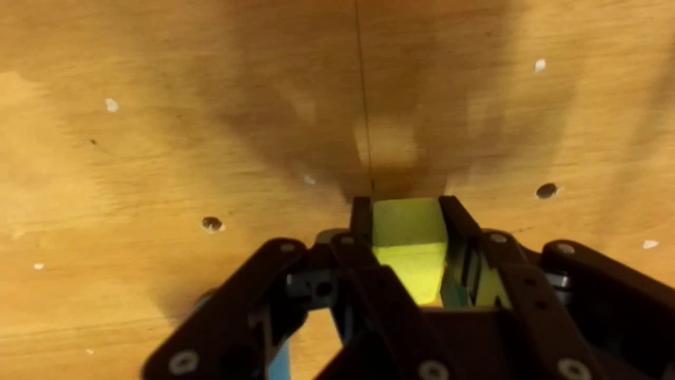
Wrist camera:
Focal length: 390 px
the yellow block at (411, 258) / the point at (532, 326) distance: 7 centimetres
Euclidean the point at (206, 288)–the point at (301, 109): 12 centimetres
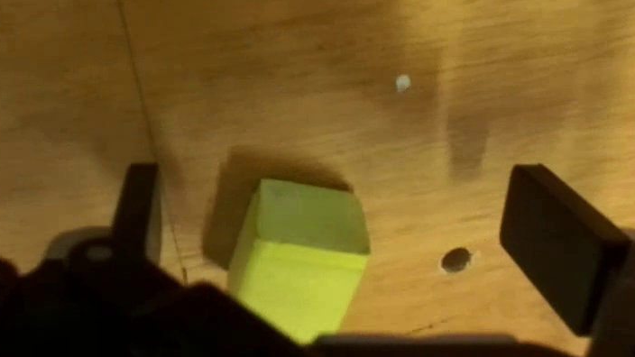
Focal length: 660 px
the point at (551, 256) / the yellow block at (303, 270) distance: 5 centimetres
Euclidean the point at (585, 296)–the point at (464, 7): 7 centimetres
